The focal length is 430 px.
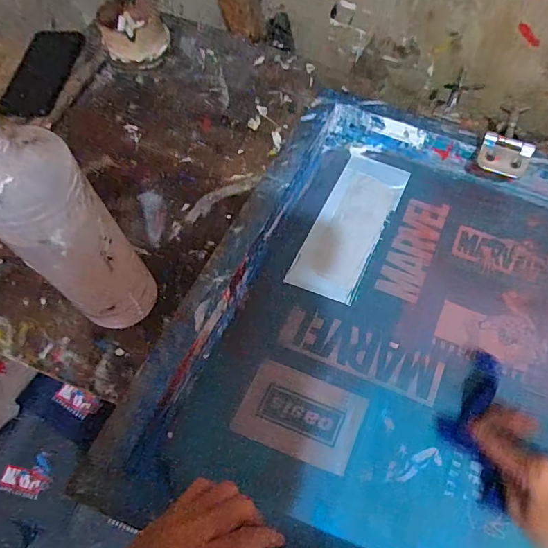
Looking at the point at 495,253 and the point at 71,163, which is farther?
the point at 495,253

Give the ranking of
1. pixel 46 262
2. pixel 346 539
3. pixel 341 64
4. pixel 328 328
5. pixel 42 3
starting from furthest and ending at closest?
1. pixel 42 3
2. pixel 341 64
3. pixel 328 328
4. pixel 46 262
5. pixel 346 539

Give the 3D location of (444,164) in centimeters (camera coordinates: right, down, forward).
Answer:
(22.8, -13.8, 57.2)

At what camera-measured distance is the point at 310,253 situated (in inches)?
19.61

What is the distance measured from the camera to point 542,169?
526mm

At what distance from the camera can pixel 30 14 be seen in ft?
2.792

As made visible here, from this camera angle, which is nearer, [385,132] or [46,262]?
[46,262]

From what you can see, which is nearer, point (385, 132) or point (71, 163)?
point (71, 163)

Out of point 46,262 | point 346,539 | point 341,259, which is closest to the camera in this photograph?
point 346,539

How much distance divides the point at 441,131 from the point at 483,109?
136 millimetres

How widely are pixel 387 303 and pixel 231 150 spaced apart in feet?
1.009

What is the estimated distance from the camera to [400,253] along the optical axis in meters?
0.498

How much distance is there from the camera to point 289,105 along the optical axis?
659 millimetres

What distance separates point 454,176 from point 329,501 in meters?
0.443

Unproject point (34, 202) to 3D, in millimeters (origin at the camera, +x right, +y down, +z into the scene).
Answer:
(-163, -44, 329)

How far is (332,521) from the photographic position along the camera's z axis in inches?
12.89

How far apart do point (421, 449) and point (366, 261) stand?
21.9 centimetres

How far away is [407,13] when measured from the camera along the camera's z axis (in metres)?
0.623

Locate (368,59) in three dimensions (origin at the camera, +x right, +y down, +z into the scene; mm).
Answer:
(150, -312, 695)

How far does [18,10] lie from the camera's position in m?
0.819

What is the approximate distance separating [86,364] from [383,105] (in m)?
0.469

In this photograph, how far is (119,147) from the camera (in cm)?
62.9

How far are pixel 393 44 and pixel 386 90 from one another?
0.066m
